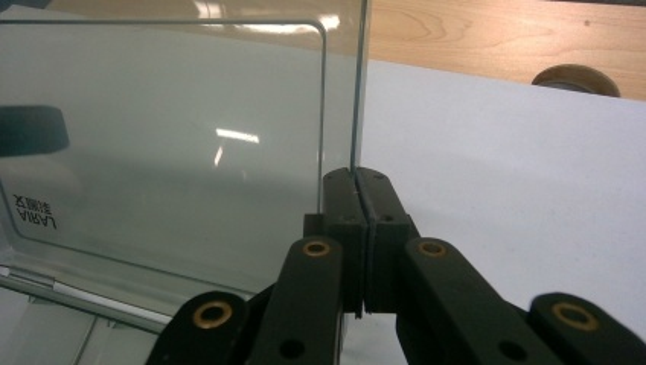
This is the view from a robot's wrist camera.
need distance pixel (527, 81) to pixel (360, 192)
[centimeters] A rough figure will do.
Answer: ~20 cm
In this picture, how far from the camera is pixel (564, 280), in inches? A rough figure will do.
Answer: ~6 in
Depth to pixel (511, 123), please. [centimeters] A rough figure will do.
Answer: ~19 cm
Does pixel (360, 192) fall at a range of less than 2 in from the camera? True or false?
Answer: false
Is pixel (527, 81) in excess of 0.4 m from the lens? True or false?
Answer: false
